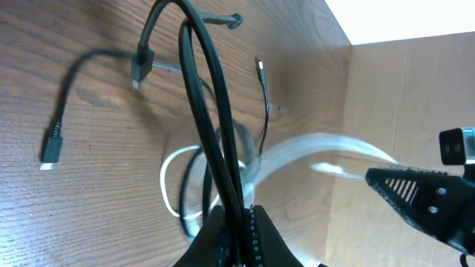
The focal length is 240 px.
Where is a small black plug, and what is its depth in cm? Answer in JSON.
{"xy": [142, 58], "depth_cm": 24.0}
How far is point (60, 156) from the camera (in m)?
0.19
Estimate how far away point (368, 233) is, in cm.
83.2
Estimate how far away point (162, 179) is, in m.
0.28
